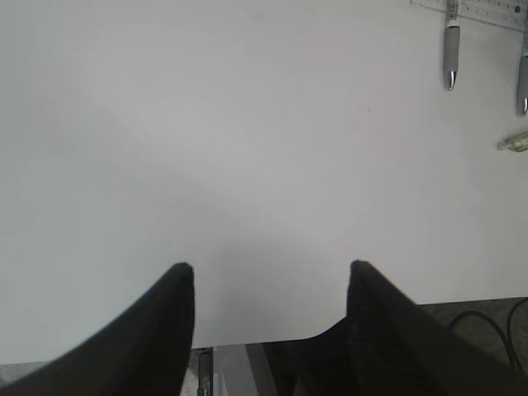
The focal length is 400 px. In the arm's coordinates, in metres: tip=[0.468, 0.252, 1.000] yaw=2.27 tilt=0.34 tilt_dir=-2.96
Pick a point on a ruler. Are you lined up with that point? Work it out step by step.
Ruler: at (503, 12)
Spot straight below the gripper: (221, 200)
Gap right in the image ≈ 0.260 m
Gap up in the image ≈ 0.174 m
Image right, in the arm's axes = (cos(yaw), sin(yaw)) = (cos(2.27), sin(2.27)) = (-0.644, 0.765)
Image up, in the arm's axes = (-sin(yaw), cos(yaw)) = (-0.765, -0.644)
Move = gap right * image right + gap up * image up = 0.260 * (-0.644, 0.765) + 0.174 * (-0.765, -0.644) = (-0.301, 0.087) m
Target = tip + move = (0.468, 0.252) + (-0.301, 0.087) = (0.167, 0.339) m
Distance to move = sqrt((-0.301)^2 + 0.087^2) = 0.313 m
Lined up (within 0.02 m)? 0.313 >= 0.02, so no
